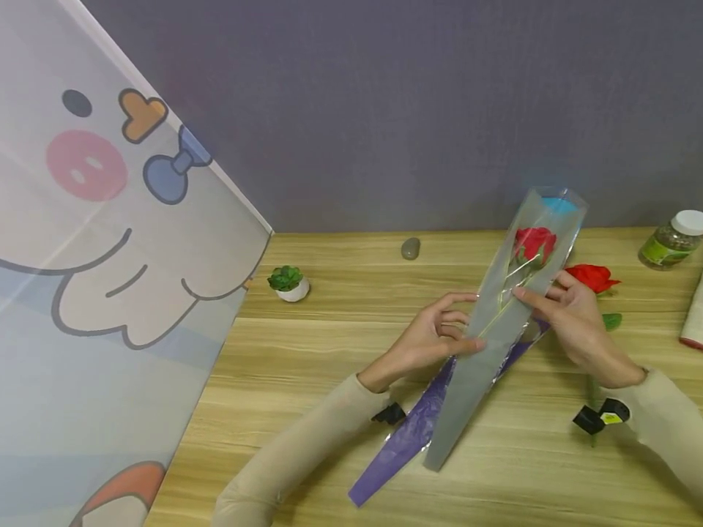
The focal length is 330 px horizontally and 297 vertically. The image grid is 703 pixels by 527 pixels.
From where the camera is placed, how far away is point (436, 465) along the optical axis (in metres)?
0.433

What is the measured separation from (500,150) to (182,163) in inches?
19.21

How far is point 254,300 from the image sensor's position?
0.702 meters

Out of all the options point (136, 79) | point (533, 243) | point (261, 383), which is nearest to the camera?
point (533, 243)

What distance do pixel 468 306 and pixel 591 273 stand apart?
232 mm

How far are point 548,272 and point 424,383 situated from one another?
0.263 meters

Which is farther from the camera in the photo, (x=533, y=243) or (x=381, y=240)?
(x=381, y=240)

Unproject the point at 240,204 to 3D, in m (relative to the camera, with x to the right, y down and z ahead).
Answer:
(-0.223, -0.134, 0.711)

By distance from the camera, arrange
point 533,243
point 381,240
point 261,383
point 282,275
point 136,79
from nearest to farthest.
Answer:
point 533,243 → point 136,79 → point 261,383 → point 282,275 → point 381,240

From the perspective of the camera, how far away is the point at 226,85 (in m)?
0.453

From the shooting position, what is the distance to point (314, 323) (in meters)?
0.634

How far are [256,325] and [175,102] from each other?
420 mm

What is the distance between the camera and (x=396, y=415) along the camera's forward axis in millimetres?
451

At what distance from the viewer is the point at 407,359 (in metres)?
0.403

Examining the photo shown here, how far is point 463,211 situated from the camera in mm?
621

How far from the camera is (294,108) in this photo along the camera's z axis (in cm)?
46.8

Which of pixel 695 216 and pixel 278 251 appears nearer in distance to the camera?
pixel 695 216

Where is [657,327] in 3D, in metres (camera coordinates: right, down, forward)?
(0.474, 0.111, 0.455)

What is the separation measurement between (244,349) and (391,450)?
32.4 cm

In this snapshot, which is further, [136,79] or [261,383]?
[261,383]

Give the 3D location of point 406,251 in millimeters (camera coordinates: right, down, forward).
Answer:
(114, -28, 673)

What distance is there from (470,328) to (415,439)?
0.637 ft

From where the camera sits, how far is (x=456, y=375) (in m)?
0.428
